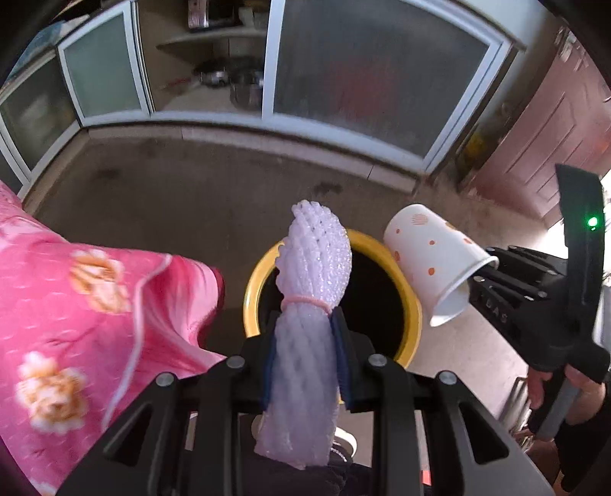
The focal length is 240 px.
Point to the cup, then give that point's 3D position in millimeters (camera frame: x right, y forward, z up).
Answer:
[431,260], at (88, 148, 0)

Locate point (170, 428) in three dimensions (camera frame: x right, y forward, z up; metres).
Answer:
(-0.038, 0.045, -0.048)

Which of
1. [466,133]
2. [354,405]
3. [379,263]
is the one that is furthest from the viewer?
[466,133]

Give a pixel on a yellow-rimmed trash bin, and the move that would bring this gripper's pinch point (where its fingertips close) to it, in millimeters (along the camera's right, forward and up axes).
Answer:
(411,305), offset (170, 217, -38)

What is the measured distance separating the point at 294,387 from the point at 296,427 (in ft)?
0.05

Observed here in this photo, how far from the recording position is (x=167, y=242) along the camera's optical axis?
2.027ft

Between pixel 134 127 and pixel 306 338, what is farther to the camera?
pixel 134 127

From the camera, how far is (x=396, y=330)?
36.9 centimetres

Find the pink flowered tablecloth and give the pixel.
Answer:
[68,305]

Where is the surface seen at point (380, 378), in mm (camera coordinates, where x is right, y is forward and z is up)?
(24, 67, -39)

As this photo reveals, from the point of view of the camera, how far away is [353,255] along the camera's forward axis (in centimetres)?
41.7

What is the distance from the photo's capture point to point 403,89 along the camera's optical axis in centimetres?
49.5

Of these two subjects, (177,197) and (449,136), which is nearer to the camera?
(449,136)

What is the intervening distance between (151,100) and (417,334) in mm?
1136

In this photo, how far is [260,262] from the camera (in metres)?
0.34

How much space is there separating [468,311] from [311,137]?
0.82 metres

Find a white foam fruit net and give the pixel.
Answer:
[310,289]

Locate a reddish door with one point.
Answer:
[542, 125]

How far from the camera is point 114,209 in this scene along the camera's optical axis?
634 mm

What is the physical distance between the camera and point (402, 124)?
0.60 meters

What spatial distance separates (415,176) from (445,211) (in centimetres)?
24.9

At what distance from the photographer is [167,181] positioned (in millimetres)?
713
